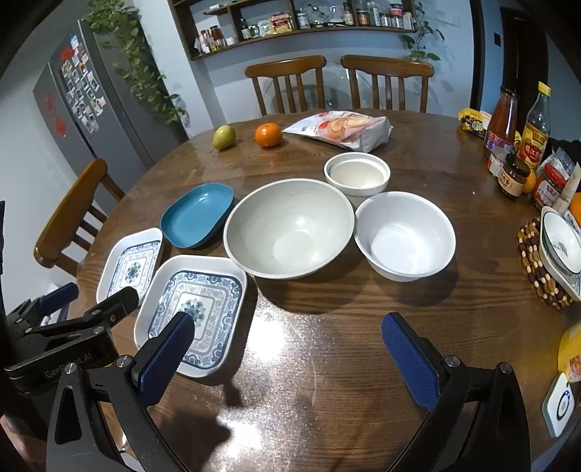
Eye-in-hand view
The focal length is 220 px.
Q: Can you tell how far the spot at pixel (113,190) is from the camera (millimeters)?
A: about 597 mm
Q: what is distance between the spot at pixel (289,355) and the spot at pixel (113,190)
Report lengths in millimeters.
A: about 796 mm
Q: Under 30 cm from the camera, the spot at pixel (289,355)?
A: yes
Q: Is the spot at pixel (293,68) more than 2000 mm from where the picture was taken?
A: no
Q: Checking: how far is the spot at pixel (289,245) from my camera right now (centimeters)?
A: about 28.2 cm
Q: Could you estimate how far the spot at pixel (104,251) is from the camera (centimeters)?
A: about 38.6 cm
